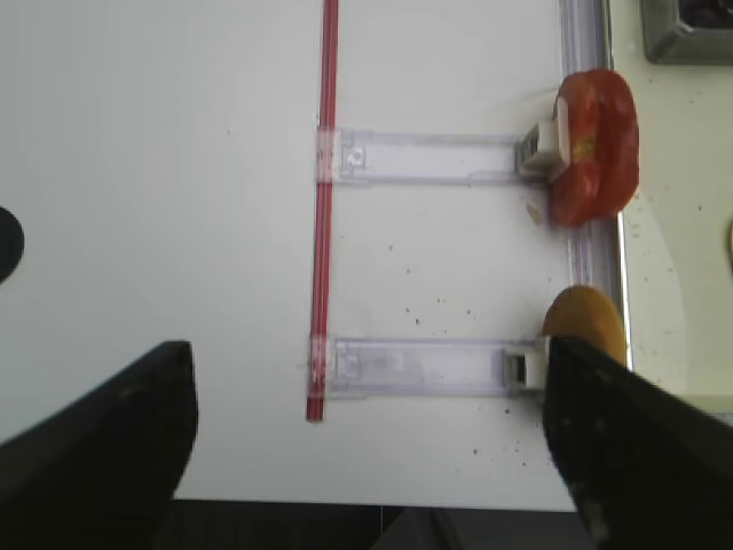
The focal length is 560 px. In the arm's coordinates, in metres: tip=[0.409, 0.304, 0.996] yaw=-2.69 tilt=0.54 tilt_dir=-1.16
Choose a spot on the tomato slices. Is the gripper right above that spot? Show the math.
Tomato slices: at (597, 143)
Where the gripper would land: (357, 353)
Gap right in the picture ≈ 0.135 m
Gap up in the picture ≈ 0.117 m
Picture right, in the arm's axes = (cos(yaw), sin(yaw)) = (cos(-2.69), sin(-2.69)) = (-0.900, -0.436)
Picture up, in the arm's axes = (-sin(yaw), cos(yaw)) = (0.436, -0.900)
Move = gap right · picture right + gap up · picture up = 0.135 · (-0.900, -0.436) + 0.117 · (0.436, -0.900) = (-0.070, -0.164) m
Target = tip + move = (0.409, 0.304) + (-0.070, -0.164) = (0.339, 0.140) m
Distance to move = √((-0.070)² + (-0.164)²) = 0.178 m
Lined up (within 0.02 m)? 0.178 ≥ 0.02, so no
